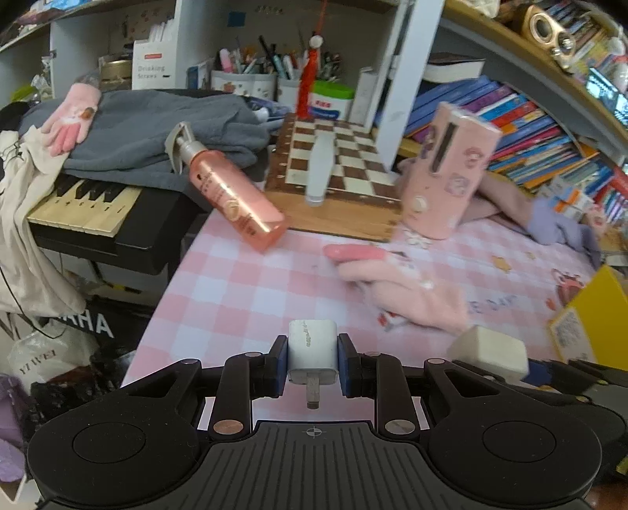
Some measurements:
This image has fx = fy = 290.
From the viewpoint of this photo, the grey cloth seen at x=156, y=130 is 0.29 meters away.
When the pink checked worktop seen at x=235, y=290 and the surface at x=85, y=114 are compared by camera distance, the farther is the surface at x=85, y=114.
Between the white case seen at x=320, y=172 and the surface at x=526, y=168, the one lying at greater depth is the surface at x=526, y=168.
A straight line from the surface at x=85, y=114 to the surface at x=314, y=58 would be 0.35 meters long.
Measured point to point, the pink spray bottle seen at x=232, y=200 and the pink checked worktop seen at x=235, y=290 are 0.08 meters apart.
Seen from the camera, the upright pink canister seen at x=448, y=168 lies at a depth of 0.28 meters.
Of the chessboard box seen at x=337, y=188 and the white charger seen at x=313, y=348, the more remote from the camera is the chessboard box.
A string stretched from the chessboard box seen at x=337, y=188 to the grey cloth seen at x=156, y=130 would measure 0.23 meters.
